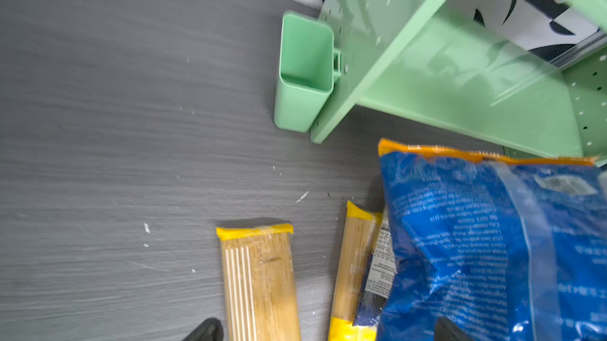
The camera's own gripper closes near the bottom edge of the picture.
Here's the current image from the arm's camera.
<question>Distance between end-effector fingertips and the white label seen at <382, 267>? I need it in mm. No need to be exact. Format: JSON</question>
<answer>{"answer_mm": 234}</answer>
